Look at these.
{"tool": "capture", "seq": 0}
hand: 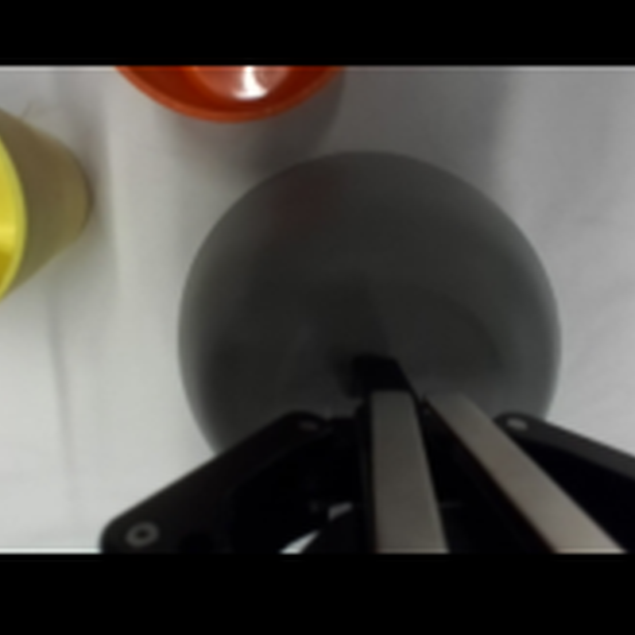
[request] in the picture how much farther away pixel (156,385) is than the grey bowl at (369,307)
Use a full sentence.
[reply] The range offset of pixel (156,385) beyond the grey bowl at (369,307) is 7.8 cm.
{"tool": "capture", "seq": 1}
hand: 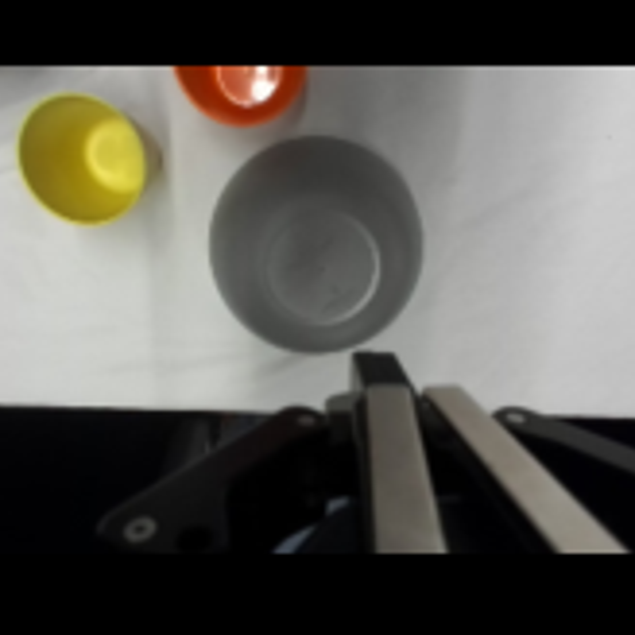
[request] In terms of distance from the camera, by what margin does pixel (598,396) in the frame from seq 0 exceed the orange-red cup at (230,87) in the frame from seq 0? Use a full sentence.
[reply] The depth offset of pixel (598,396) in the frame from seq 0 relative to the orange-red cup at (230,87) in the frame from seq 0 is 6.2 cm.
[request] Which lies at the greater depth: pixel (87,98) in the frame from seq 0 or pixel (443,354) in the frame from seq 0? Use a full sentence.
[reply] Of pixel (87,98) in the frame from seq 0 and pixel (443,354) in the frame from seq 0, the one sitting further away is pixel (87,98) in the frame from seq 0.
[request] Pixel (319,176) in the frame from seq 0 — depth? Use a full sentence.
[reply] Seen from the camera, pixel (319,176) in the frame from seq 0 lies at a depth of 18.9 cm.
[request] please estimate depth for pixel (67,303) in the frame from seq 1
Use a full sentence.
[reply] Pixel (67,303) in the frame from seq 1 lies at roughly 39.3 cm from the camera.
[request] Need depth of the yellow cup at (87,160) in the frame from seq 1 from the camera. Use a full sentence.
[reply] The yellow cup at (87,160) in the frame from seq 1 has a depth from the camera of 35.1 cm.
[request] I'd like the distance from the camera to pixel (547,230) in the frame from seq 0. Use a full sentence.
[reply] Seen from the camera, pixel (547,230) in the frame from seq 0 lies at a depth of 23.0 cm.
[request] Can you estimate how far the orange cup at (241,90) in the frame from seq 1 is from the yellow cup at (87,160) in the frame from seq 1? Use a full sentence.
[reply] As the crow flies, the yellow cup at (87,160) in the frame from seq 1 to the orange cup at (241,90) in the frame from seq 1 is 13.1 cm.
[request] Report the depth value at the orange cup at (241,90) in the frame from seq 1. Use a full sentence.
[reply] Judging by eye, the orange cup at (241,90) in the frame from seq 1 is 34.6 cm from the camera.
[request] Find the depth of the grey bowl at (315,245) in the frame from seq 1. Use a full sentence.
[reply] Judging by eye, the grey bowl at (315,245) in the frame from seq 1 is 32.9 cm from the camera.
